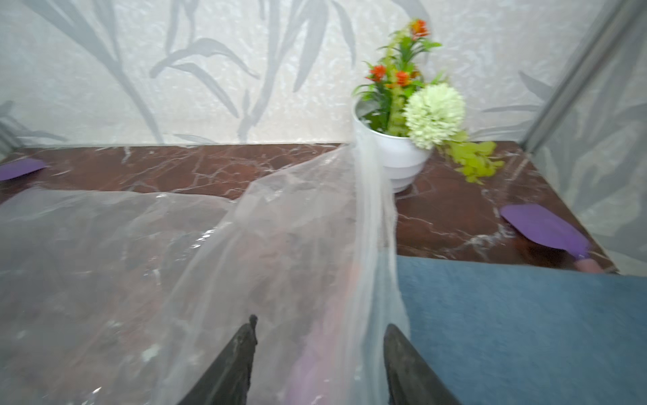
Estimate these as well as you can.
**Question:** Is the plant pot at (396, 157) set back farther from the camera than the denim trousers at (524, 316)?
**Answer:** Yep.

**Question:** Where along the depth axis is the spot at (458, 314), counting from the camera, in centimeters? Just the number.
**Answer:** 15.3

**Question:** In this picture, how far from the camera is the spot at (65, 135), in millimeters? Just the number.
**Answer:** 542

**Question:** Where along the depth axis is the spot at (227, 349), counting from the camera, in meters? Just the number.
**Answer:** 0.075

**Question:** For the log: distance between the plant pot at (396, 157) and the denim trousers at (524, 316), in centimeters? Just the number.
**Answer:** 20.2

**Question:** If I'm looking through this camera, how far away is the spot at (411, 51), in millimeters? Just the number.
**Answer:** 289

